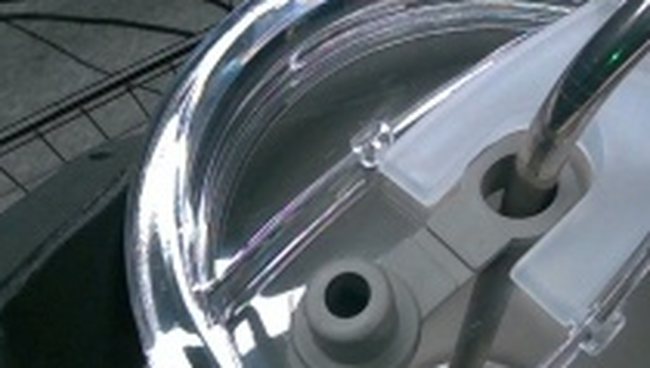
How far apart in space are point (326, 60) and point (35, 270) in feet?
0.173

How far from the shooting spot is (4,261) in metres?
0.071

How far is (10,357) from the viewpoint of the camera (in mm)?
69

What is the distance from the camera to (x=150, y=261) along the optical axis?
0.083 meters

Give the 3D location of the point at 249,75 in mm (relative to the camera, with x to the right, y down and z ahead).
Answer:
(-11, -16, 100)

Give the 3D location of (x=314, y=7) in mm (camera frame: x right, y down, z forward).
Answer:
(-1, -27, 102)

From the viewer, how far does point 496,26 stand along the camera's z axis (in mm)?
111

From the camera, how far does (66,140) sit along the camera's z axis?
124.8cm

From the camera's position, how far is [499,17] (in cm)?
11.1

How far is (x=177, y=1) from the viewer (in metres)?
1.391

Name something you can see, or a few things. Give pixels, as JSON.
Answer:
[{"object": "clear plastic lid", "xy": [249, 94]}]

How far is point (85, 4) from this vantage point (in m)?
1.439
